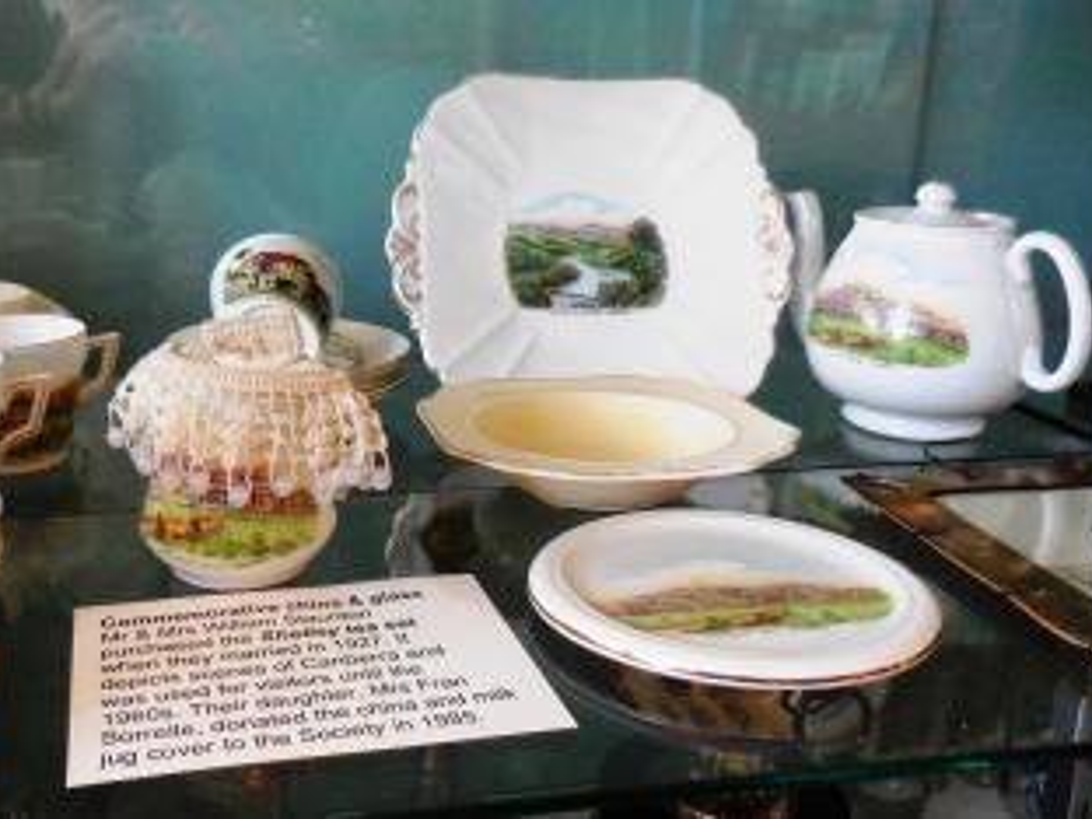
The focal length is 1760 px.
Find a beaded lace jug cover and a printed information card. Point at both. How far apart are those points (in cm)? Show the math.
Beaded lace jug cover: at (246, 418), depth ≈ 66.7 cm
Printed information card: at (295, 677), depth ≈ 63.4 cm
Gap across the image ≈ 9.5 cm
Depth gap = 66.7 − 63.4 = 3.3 cm
Distance = √(gap across the image² + depth gap²) = √(9.5² + 3.3²) = 10.1 cm
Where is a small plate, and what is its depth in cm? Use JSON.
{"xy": [733, 565], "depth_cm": 70.2}
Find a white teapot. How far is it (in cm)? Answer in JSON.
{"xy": [932, 313], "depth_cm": 82.4}
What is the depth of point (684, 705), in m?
0.624
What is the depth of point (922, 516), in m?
0.767
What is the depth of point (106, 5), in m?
0.919
